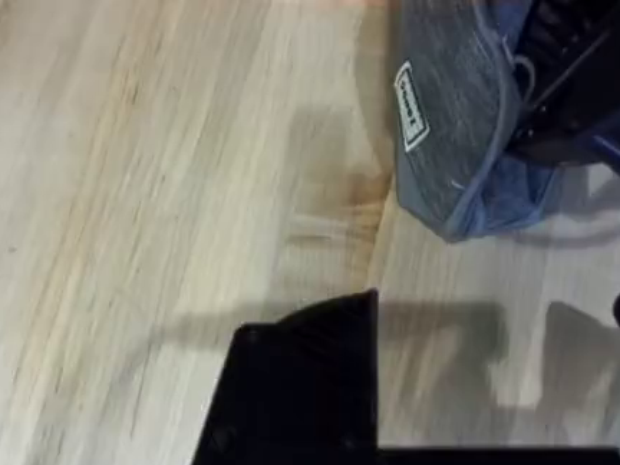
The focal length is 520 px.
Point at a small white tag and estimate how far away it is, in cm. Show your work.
Position in the image: (415, 127)
Edge pixels: (404, 64), (417, 144)
Size in the image = sqrt((417 - 404)**2 + (144 - 64)**2) = 81 px
Physical size ~ 4.0 cm
Distance = focal length * physical size / size in the image = 520 * 4.0 / 81 = 25.7 cm
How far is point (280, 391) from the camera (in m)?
0.14
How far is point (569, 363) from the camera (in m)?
0.27
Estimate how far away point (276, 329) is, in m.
0.16
